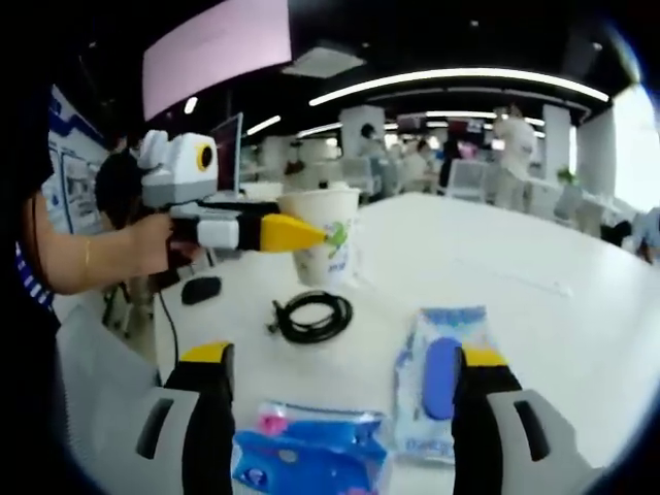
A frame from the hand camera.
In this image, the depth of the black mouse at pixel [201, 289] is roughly 37.4 centimeters.
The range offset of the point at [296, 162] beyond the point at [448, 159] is 292.0 centimeters.
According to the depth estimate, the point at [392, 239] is 56.3 centimeters from the camera.
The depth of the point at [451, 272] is 39.4 centimeters.
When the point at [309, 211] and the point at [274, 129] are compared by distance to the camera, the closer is the point at [309, 211].
